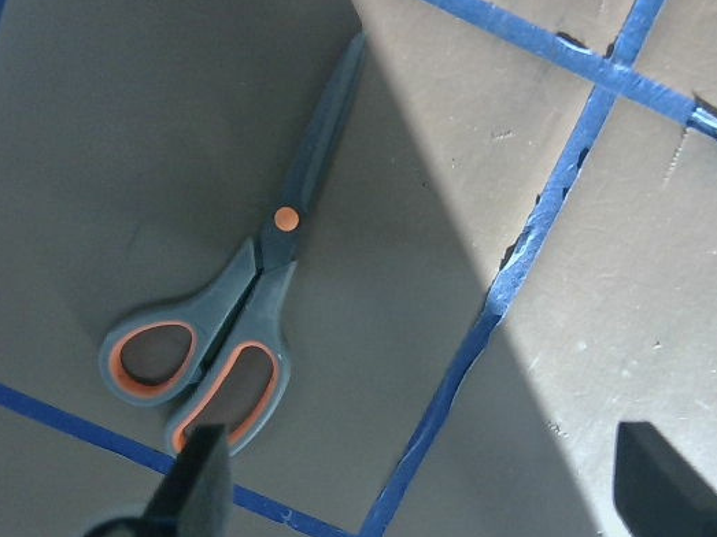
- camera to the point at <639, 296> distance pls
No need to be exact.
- ~0.27 m.
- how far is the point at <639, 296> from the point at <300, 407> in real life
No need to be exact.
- ~0.16 m.
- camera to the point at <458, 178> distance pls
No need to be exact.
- ~0.27 m.
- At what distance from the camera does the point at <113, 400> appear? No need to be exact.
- ~0.29 m.
